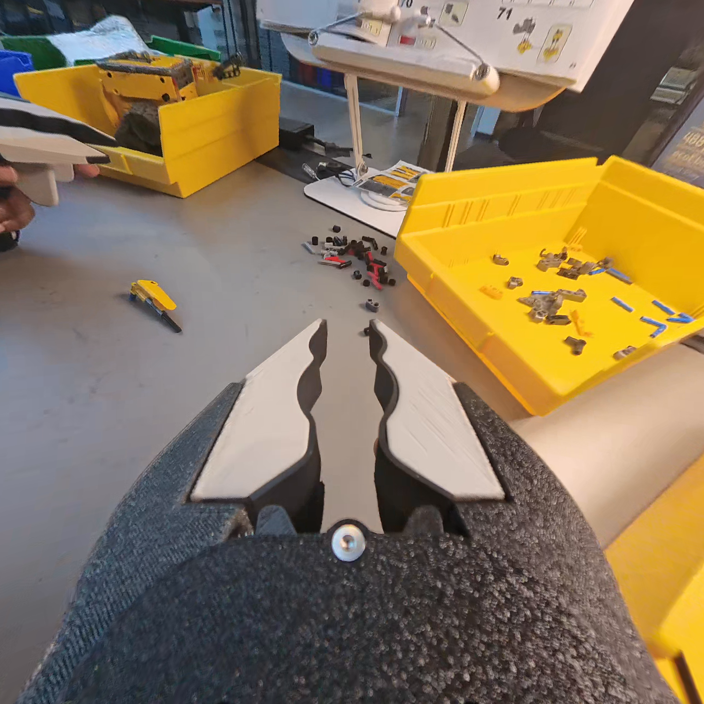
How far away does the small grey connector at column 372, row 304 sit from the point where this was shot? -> Its depth is about 28.9 cm.
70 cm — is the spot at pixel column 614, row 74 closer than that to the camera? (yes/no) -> no
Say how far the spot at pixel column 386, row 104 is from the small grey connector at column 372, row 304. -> 454.2 cm or so.
